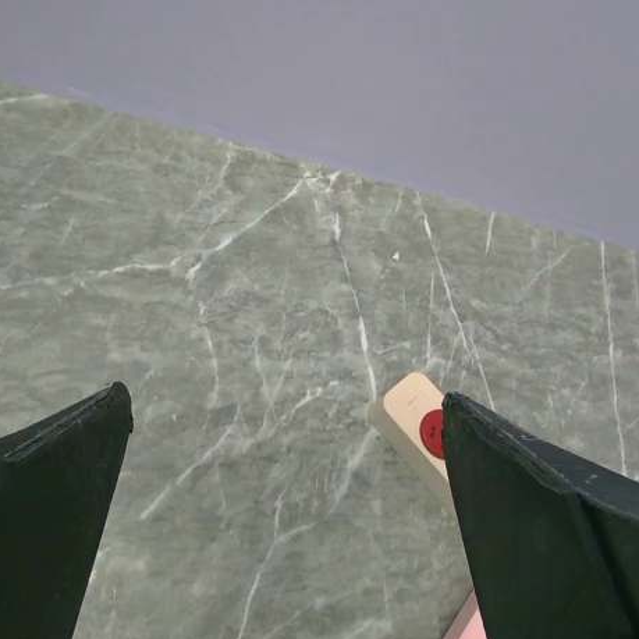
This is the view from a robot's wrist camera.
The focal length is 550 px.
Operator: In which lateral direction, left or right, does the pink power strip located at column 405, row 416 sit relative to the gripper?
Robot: I'd say right.
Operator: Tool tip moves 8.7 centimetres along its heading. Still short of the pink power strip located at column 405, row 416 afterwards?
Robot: Yes.
